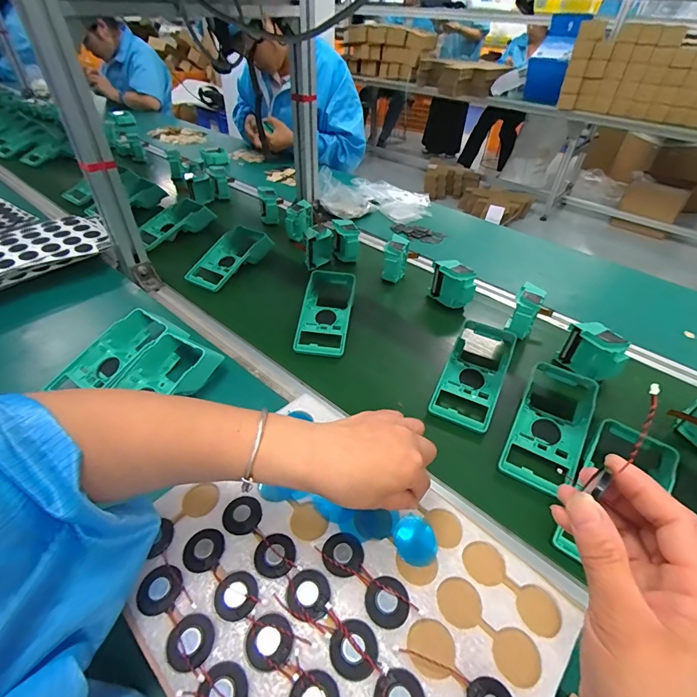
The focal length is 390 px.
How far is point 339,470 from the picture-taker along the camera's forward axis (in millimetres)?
260

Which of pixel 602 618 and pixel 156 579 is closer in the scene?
pixel 602 618

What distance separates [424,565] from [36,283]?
2.845 ft

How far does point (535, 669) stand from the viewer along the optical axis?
0.910ft

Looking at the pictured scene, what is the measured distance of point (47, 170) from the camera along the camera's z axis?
1569mm

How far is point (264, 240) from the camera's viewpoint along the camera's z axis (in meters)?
0.82

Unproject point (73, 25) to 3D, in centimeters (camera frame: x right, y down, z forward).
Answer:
(-39.2, -46.1, 55.2)

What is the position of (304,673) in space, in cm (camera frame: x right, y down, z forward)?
(-3.1, 22.5, 26.8)

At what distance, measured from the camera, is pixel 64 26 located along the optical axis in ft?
1.87

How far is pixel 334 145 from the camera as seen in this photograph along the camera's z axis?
1429 millimetres

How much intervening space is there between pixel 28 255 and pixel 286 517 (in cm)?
76.0

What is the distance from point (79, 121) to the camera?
0.63 meters

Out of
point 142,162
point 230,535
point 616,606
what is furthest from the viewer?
point 142,162

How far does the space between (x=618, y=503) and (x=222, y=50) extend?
1.69 meters

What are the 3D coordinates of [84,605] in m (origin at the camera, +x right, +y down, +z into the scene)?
(-0.173, 0.169, 0.254)

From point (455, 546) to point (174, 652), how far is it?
229 millimetres

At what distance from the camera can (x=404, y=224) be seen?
1.02 meters

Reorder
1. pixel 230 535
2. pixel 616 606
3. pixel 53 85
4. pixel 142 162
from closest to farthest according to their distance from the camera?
pixel 616 606
pixel 230 535
pixel 53 85
pixel 142 162

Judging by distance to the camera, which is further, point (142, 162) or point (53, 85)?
point (142, 162)

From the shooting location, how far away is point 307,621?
28.9 cm

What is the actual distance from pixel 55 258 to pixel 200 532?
706mm

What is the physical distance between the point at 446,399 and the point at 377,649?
33.8 centimetres
